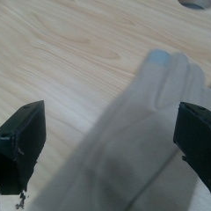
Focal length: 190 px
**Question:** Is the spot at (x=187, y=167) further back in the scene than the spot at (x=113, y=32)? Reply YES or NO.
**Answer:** NO

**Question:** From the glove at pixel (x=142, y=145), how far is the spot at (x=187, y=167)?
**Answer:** 3.6 centimetres

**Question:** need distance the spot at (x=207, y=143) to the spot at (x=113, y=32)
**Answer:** 19.1 centimetres

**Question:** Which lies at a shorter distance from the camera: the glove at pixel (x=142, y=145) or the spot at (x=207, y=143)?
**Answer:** The spot at (x=207, y=143)

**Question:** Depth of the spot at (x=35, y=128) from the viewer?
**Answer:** 8.4 centimetres

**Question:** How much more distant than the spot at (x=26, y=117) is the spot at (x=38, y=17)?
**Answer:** 17.1 centimetres

